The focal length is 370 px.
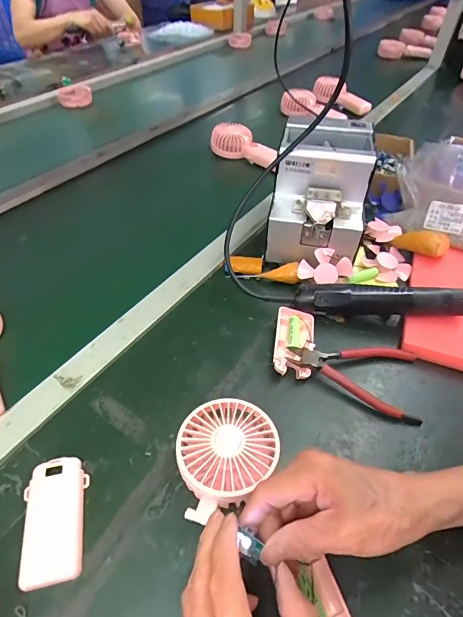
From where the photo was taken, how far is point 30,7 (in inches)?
49.27

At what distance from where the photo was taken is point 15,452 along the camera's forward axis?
0.358m

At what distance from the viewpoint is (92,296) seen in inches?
37.51

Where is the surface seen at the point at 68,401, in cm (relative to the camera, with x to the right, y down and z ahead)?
(-17.1, 9.8, 39.5)

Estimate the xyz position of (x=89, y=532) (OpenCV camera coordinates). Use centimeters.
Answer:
(-11.9, 18.8, 31.4)

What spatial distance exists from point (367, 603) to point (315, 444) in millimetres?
127

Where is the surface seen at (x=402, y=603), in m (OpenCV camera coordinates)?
(0.130, 0.225, 0.285)

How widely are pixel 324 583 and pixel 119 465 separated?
19.8 centimetres

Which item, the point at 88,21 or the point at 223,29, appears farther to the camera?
the point at 223,29

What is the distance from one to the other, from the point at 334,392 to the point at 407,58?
1.285 metres

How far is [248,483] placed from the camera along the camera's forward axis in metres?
0.302

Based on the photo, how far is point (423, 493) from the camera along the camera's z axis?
25.9 cm

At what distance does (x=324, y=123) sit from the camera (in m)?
0.519

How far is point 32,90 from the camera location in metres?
1.048

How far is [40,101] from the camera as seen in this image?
0.969 meters

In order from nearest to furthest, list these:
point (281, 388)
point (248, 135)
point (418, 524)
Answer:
point (418, 524), point (281, 388), point (248, 135)

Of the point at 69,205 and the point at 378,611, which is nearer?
the point at 378,611

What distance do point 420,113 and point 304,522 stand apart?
0.990 metres

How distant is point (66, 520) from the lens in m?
0.313

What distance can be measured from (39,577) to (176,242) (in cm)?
83.5

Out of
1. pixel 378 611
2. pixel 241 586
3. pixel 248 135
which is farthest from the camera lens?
pixel 248 135

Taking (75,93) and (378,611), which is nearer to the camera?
(378,611)

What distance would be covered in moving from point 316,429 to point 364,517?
0.453 ft
